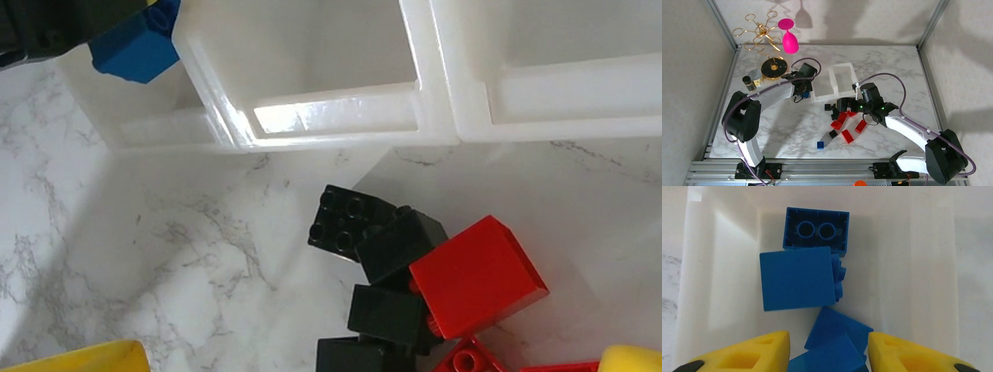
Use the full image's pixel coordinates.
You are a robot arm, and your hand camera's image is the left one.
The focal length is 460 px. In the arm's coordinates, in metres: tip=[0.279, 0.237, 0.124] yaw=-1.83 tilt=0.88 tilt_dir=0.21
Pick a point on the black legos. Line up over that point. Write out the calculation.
Black legos: pixel (389, 315)
Where the gripper would land: (495, 358)
Offset right in the picture: about -0.036 m
Offset up in the picture: about 0.016 m
Picture right, in the arm's axes = (cos(yaw), sin(yaw)) = (cos(-1.83), sin(-1.83)) = (-0.256, -0.967)
Picture up, in the arm's axes = (-sin(yaw), cos(yaw)) = (0.967, -0.256)
Move = offset right * picture right + offset up * picture up = -0.036 * (-0.256, -0.967) + 0.016 * (0.967, -0.256) = (0.025, 0.031) m
Target = tip + move = (0.279, 0.237) + (0.025, 0.031) = (0.304, 0.268) m
Distance to move = sqrt(0.025^2 + 0.031^2) = 0.040 m
Lined up before moving (within 0.02 m)? 0.040 >= 0.02, so no
